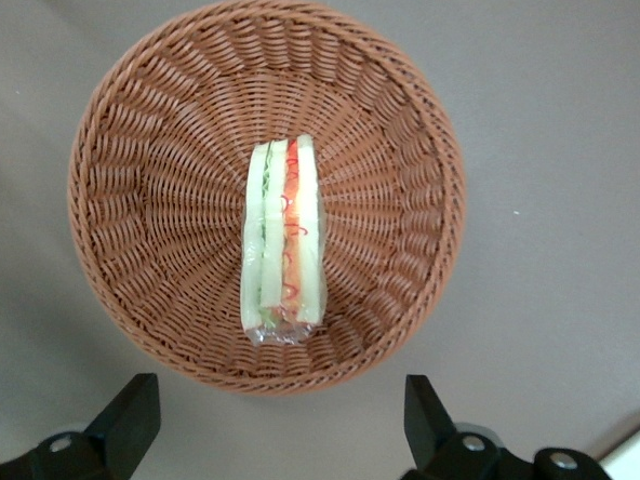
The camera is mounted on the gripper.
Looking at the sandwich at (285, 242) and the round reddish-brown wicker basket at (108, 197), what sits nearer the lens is the sandwich.
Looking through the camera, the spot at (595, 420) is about 15.6 inches away.
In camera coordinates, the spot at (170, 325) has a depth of 13.5 inches.
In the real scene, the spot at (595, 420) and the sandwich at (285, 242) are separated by 13.9 inches, point to point.
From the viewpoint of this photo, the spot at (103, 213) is 12.8 inches away.
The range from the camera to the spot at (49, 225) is 14.2 inches.
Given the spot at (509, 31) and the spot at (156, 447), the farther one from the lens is the spot at (156, 447).
